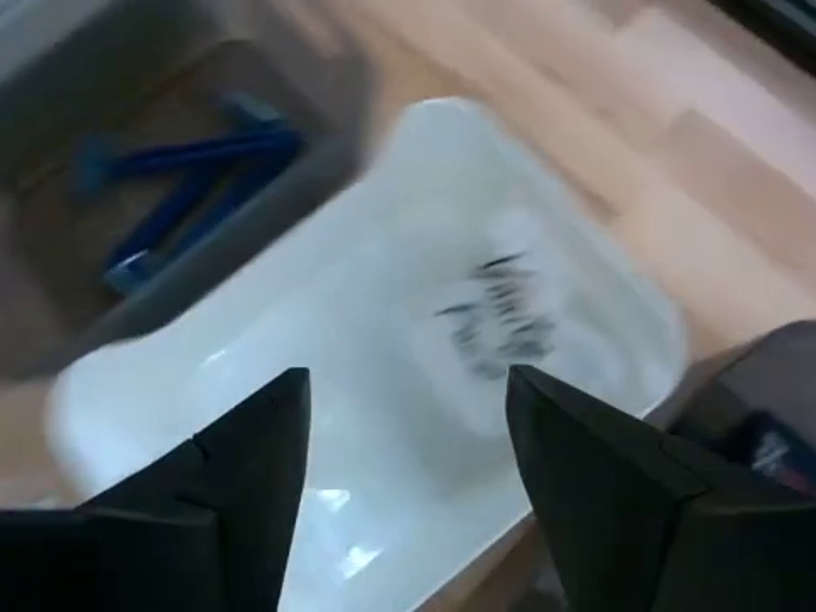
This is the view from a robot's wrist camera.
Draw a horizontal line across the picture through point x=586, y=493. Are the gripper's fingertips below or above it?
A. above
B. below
A
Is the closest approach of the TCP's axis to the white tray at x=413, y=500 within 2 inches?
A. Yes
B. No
B
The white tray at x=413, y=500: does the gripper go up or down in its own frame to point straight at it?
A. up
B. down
B
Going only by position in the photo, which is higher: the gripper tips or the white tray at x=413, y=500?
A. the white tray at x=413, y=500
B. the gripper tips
B
